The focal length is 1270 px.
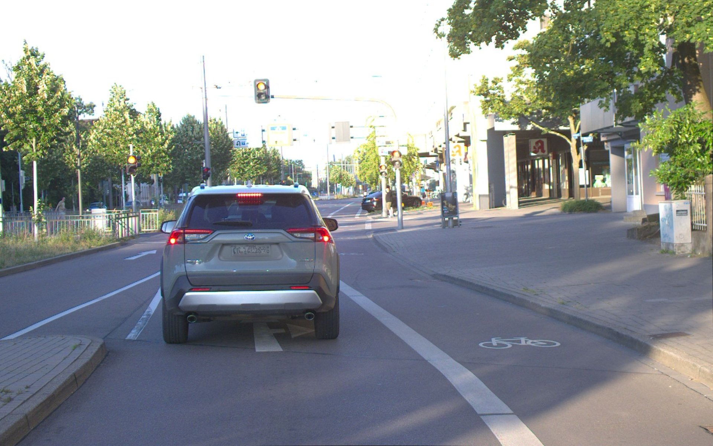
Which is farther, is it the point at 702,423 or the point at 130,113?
the point at 130,113

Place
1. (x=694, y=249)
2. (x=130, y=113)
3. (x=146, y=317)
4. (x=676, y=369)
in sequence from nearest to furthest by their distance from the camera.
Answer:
(x=676, y=369) → (x=146, y=317) → (x=694, y=249) → (x=130, y=113)

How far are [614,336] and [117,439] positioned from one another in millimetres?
6493

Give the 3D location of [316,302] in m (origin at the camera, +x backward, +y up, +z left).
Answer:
(-12.34, -0.81, 0.37)

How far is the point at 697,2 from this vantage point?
25.7m

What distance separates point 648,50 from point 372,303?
32.9 ft

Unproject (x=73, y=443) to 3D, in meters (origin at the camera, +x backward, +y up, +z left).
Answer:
(-8.10, -1.42, 1.79)

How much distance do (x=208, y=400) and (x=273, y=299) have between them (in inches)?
105

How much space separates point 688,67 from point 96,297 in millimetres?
14648

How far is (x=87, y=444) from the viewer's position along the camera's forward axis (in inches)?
315

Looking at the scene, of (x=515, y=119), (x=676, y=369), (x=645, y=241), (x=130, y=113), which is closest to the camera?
(x=676, y=369)

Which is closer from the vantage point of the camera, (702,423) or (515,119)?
(702,423)

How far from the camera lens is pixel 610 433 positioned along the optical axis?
27.3 ft

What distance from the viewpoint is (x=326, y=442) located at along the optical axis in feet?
26.3

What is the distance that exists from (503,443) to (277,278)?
482 cm

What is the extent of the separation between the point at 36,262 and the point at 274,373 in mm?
18466

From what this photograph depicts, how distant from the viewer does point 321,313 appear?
40.8 ft

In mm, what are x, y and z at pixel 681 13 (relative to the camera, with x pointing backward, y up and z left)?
(-28136, 4507, -7243)

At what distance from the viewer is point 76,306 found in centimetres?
1866

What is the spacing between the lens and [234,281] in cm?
1232

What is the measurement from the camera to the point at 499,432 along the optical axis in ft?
27.2

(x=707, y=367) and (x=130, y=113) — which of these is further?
(x=130, y=113)

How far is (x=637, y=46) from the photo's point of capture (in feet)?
83.5
